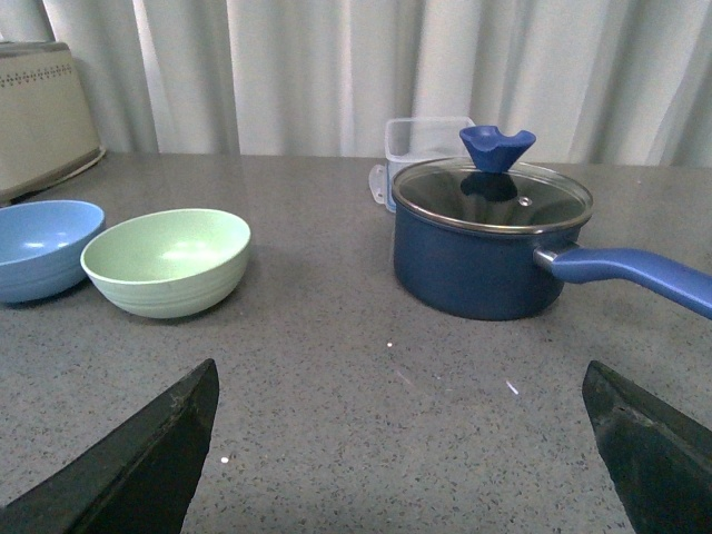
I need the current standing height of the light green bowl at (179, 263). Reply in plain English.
Its top is 0.057 m up.

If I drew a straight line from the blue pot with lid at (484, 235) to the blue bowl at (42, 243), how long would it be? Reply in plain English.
About 0.440 m apart.

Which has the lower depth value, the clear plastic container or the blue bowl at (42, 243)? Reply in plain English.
That's the blue bowl.

